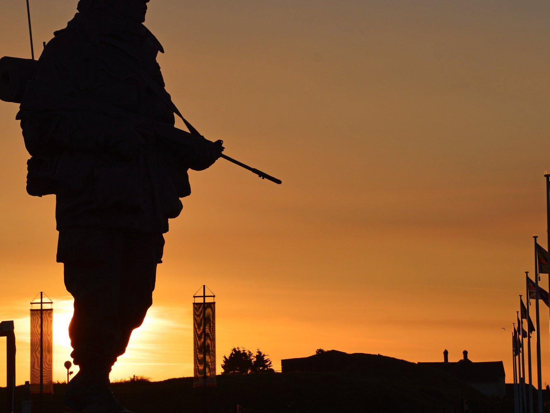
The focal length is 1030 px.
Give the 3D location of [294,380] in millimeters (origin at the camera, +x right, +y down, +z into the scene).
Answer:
(1129, 10254, 60791)

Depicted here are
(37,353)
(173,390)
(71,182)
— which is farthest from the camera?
(173,390)

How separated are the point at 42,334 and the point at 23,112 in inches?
1014

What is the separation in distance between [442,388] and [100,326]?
70.5 meters

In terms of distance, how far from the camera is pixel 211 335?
35.2 meters

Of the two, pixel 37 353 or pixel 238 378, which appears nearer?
pixel 37 353

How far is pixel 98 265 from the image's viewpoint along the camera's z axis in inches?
345

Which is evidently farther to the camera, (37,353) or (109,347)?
(37,353)

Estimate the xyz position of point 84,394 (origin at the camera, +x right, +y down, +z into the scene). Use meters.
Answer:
(-1.61, 1.59, 8.75)

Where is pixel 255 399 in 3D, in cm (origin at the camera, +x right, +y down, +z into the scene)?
(-101, 997, 5342)

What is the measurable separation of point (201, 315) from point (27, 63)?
26258mm

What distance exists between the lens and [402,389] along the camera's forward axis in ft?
213

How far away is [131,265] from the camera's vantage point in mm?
9107

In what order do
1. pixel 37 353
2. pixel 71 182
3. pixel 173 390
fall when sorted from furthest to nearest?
pixel 173 390 > pixel 37 353 > pixel 71 182

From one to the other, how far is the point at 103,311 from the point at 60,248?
658mm

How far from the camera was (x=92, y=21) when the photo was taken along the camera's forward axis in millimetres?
9107

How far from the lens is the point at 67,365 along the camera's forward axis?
45599 millimetres

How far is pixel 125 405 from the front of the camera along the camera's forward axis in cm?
4734

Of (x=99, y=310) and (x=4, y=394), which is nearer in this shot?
(x=99, y=310)

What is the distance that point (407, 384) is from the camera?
240 ft

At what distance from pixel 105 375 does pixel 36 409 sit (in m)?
38.6

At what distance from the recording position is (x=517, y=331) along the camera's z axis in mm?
57220

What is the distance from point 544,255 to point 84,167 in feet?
83.6
